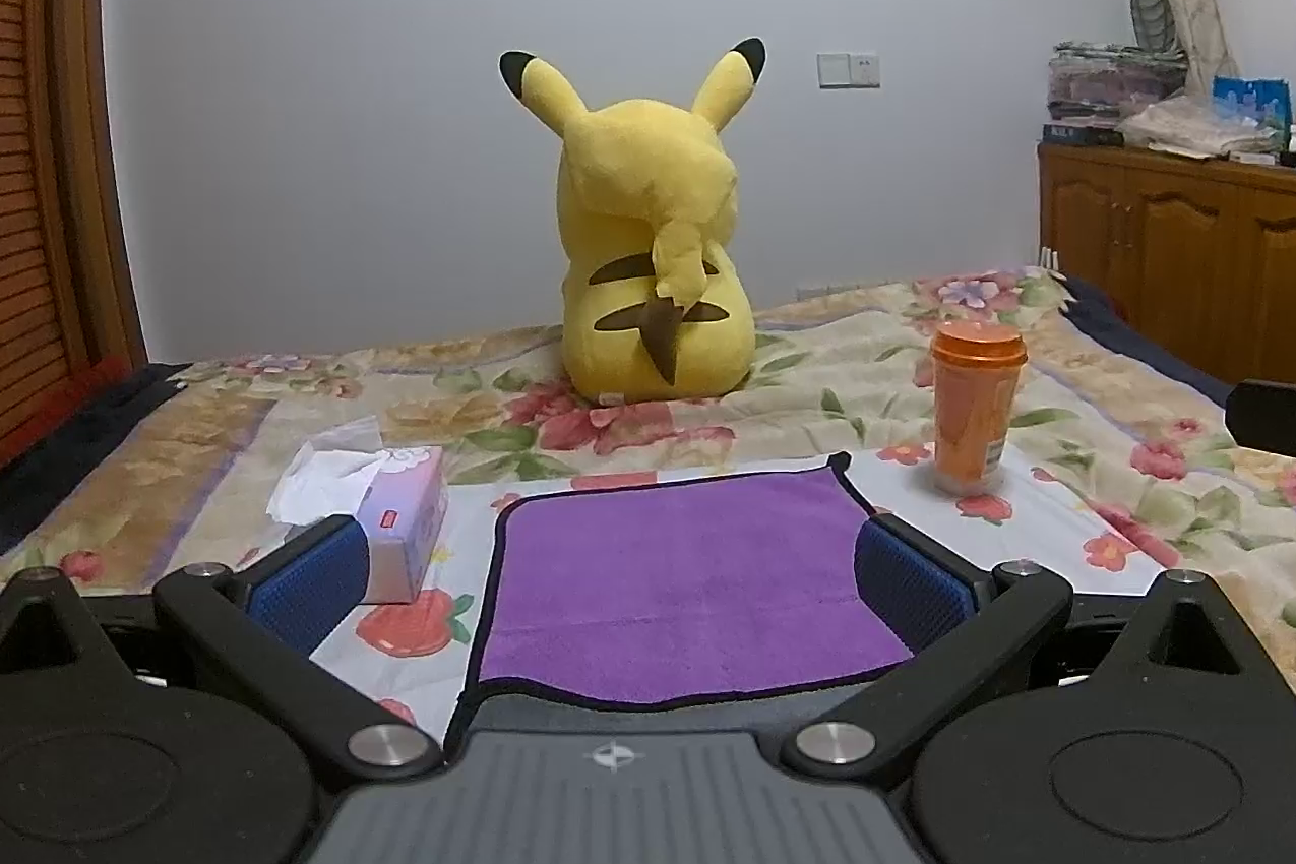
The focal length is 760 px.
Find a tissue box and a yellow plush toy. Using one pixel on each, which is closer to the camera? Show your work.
Tissue box: pixel (404, 507), depth ≈ 52.4 cm
Yellow plush toy: pixel (658, 310), depth ≈ 84.1 cm
Comparison: 52.4 < 84.1
Answer: tissue box
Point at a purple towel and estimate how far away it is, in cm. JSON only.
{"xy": [702, 591], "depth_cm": 49.4}
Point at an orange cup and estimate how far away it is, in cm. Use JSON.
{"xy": [979, 361], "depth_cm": 54.7}
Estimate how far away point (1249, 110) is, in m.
1.275
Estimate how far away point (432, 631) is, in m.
0.470
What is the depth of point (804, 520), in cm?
57.2
